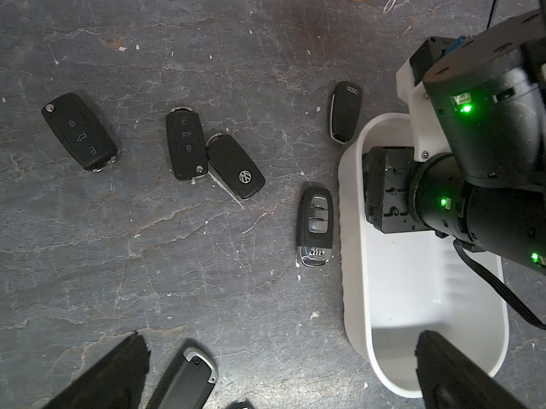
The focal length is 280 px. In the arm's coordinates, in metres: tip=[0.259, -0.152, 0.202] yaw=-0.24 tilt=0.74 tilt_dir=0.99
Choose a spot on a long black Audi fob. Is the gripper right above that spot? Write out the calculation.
Long black Audi fob: pixel (184, 390)
Going straight down, the gripper lands at: (224, 293)
Offset right in the image: about -0.033 m
Offset up in the image: about -0.072 m
Image right, in the arm's axes = (cos(yaw), sin(yaw)) = (cos(-0.24), sin(-0.24)) = (0.971, -0.238)
Image up, in the arm's axes = (-sin(yaw), cos(yaw)) = (0.238, 0.971)
Move = offset right * image right + offset up * image up = -0.033 * (0.971, -0.238) + (-0.072) * (0.238, 0.971) = (-0.049, -0.062) m
Target = tip + move = (0.259, -0.152) + (-0.049, -0.062) = (0.210, -0.214) m
Length of the move = sqrt((-0.049)^2 + (-0.062)^2) = 0.079 m
Lined up (within 0.02 m)? 0.079 >= 0.02, so no
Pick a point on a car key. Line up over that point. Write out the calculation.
Car key: pixel (81, 133)
Going straight down, the gripper lands at: (224, 293)
Offset right in the image: about -0.133 m
Offset up in the image: about 0.132 m
Image right, in the arm's axes = (cos(yaw), sin(yaw)) = (cos(-0.24), sin(-0.24)) = (0.971, -0.238)
Image up, in the arm's axes = (-sin(yaw), cos(yaw)) = (0.238, 0.971)
Move = offset right * image right + offset up * image up = -0.133 * (0.971, -0.238) + 0.132 * (0.238, 0.971) = (-0.098, 0.160) m
Target = tip + move = (0.259, -0.152) + (-0.098, 0.160) = (0.161, 0.008) m
Length of the move = sqrt((-0.098)^2 + 0.160^2) = 0.188 m
Lined up before the move (within 0.02 m)? 0.188 >= 0.02, so no
